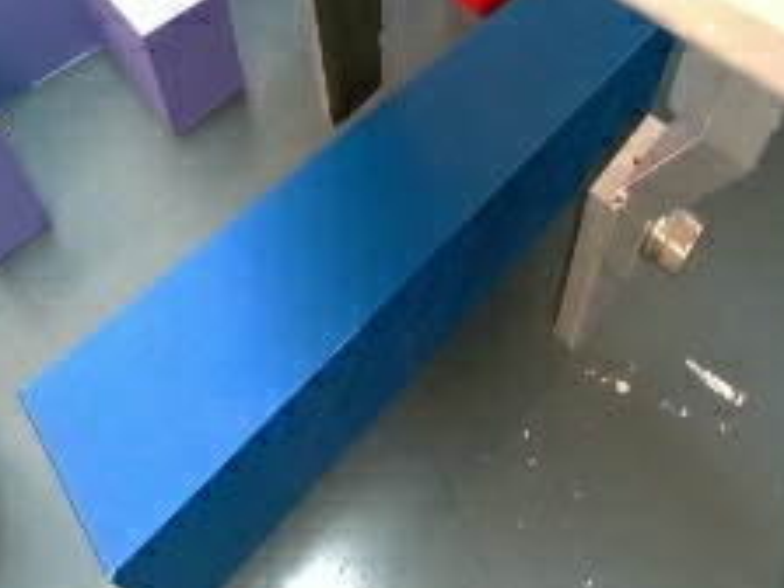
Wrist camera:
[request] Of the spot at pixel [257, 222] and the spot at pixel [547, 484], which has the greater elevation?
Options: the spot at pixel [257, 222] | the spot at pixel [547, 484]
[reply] the spot at pixel [257, 222]
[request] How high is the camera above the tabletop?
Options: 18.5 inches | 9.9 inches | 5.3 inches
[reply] 5.3 inches
